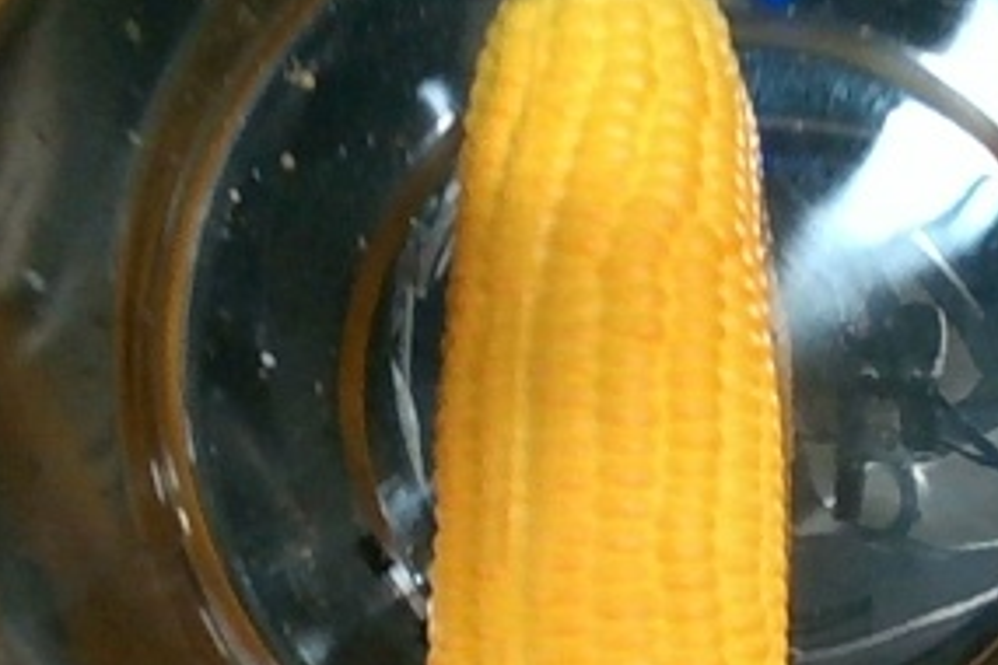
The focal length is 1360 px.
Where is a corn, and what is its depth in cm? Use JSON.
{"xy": [607, 516], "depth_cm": 17.4}
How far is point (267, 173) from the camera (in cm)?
24.2
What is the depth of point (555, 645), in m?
0.17
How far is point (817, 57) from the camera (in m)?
0.25
